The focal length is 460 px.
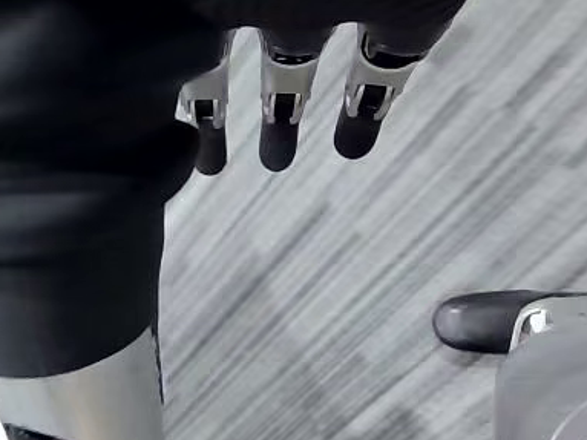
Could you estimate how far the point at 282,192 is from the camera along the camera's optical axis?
80.5cm

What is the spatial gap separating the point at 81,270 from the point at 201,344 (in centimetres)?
78.4

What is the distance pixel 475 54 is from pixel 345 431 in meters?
0.545

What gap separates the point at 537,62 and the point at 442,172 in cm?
17.0

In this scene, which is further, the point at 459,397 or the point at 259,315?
the point at 259,315

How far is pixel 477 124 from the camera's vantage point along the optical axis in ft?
2.221

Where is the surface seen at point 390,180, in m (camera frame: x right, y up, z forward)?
(0.135, 0.056, 0.713)

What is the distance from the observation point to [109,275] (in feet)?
0.198

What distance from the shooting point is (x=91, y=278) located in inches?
2.28

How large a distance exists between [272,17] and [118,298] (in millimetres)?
51

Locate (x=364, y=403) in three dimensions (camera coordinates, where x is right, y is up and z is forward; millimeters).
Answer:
(94, -250, 637)

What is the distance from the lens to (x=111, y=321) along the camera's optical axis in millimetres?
62

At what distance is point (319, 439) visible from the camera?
652 millimetres

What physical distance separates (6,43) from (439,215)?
2.162ft

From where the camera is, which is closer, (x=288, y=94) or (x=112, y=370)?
(x=112, y=370)

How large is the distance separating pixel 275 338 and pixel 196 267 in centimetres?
21.9

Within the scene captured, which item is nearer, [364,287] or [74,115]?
[74,115]

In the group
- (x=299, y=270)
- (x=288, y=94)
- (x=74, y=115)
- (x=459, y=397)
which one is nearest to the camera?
(x=74, y=115)

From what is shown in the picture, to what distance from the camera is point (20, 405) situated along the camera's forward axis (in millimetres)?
61

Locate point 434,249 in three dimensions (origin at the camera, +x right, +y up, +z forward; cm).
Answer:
(18.2, -4.0, 65.5)

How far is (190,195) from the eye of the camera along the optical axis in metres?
0.911

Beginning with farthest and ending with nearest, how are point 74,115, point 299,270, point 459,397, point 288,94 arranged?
point 299,270 → point 459,397 → point 288,94 → point 74,115

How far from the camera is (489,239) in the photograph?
2.058 feet
